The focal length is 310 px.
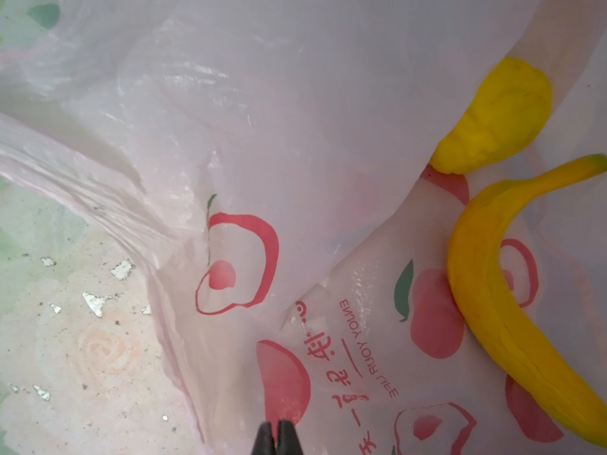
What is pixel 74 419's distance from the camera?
16.5cm

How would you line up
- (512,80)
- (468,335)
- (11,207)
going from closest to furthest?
(11,207) → (512,80) → (468,335)

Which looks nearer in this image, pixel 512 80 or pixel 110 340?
pixel 110 340

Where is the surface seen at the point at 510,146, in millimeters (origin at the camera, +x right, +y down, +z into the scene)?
(135, -49, 228)

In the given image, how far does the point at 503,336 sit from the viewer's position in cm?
22.4

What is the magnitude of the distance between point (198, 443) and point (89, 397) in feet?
0.232

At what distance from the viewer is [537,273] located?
266 mm

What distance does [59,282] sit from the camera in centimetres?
17.3

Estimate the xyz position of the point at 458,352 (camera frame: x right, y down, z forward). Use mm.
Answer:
(113, 88, 240)

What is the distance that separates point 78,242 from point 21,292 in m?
0.041

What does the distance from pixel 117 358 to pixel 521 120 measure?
0.286m

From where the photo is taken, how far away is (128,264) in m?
0.185

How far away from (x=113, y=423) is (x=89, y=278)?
0.083 m

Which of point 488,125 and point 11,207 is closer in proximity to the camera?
point 11,207

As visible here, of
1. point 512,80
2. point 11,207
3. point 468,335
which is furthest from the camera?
point 468,335

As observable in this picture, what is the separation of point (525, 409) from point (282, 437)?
24.9cm

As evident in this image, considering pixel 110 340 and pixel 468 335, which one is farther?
pixel 468 335

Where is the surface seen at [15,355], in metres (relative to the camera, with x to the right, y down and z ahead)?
(-0.168, 0.069, 0.162)

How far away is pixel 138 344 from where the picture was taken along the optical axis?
0.181 metres

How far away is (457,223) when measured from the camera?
9.63 inches

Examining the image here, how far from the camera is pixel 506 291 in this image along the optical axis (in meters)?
0.228

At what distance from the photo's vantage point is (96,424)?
168mm

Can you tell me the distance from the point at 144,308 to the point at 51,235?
0.069 meters
